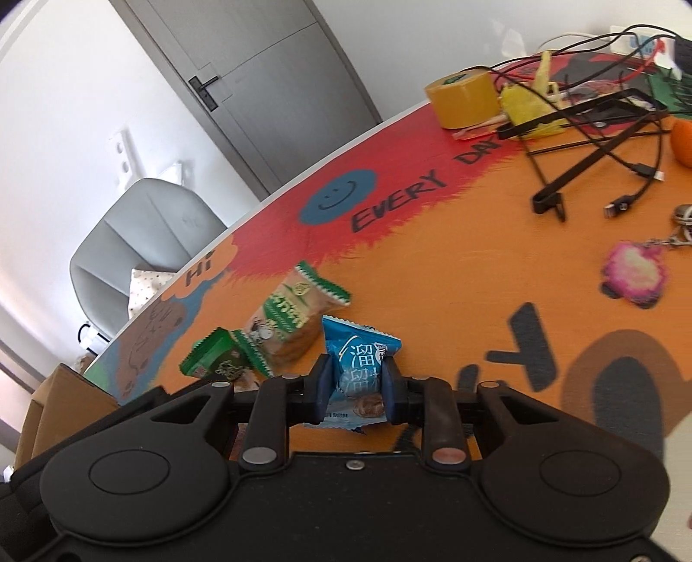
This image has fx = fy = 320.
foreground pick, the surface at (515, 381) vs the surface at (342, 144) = surface at (515, 381)
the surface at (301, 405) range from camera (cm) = 9.1
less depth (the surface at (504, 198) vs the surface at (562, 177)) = surface at (562, 177)
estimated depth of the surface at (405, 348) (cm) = 17.8
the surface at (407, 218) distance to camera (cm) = 25.3
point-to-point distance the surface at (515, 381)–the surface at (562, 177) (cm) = 14.5
